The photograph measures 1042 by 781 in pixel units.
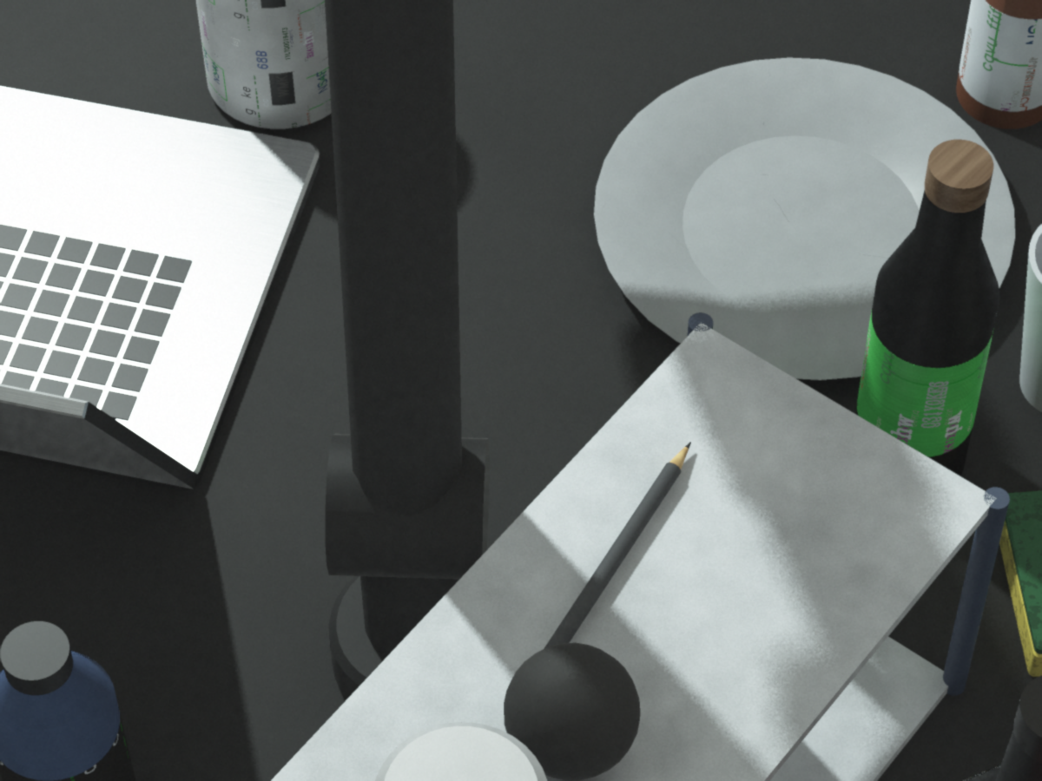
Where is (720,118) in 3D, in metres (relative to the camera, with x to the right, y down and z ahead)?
(0.113, -0.155, 1.612)

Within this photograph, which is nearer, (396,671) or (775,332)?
(396,671)

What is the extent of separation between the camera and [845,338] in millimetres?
1517

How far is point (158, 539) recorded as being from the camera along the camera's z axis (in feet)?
4.772

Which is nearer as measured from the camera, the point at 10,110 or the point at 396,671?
the point at 396,671

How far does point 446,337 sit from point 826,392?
1.189 ft

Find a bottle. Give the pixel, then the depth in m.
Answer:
[57,712], 1.244 m

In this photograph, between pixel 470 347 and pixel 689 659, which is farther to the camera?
pixel 470 347

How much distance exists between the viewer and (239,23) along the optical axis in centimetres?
154.9

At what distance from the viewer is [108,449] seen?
4.467 ft

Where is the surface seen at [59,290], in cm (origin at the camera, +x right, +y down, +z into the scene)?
(-25.0, -5.4, 153.7)

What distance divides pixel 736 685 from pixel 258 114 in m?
0.542

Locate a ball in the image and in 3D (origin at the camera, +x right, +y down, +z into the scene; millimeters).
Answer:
(573, 710), at (21, 129, 1144)

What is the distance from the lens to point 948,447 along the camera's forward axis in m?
1.433

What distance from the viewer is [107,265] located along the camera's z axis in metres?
1.546

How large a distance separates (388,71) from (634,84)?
56.7 centimetres

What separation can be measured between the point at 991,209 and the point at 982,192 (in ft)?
0.896

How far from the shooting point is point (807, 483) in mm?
1275

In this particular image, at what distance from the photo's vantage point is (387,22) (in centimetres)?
107.2
